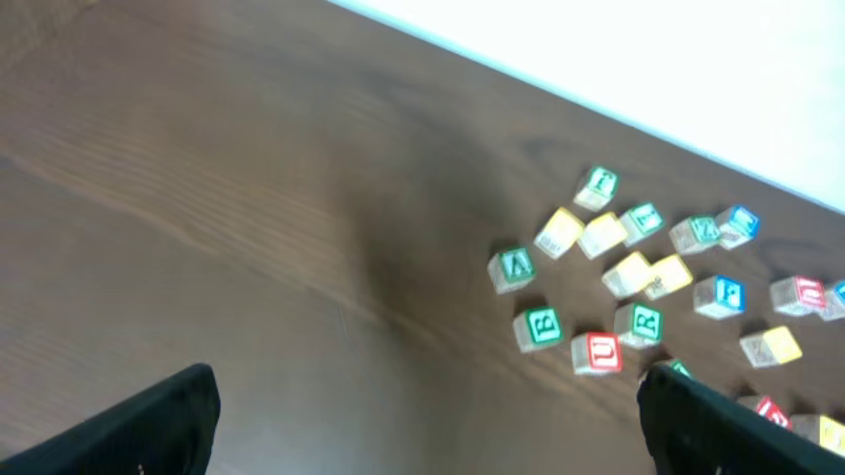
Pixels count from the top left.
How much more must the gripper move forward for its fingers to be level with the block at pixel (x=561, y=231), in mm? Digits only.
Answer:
304
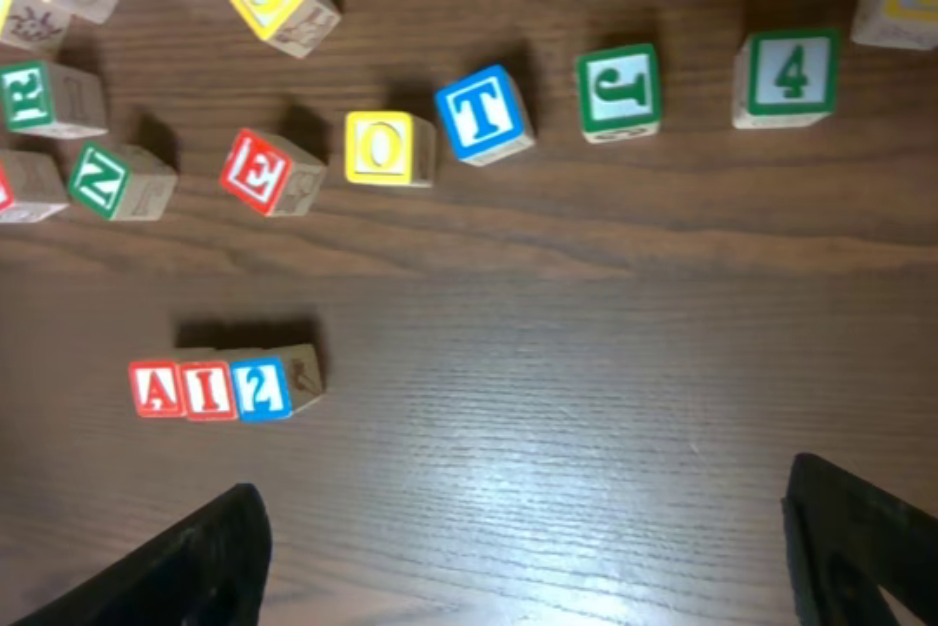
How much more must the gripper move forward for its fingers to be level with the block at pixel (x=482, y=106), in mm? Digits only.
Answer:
169
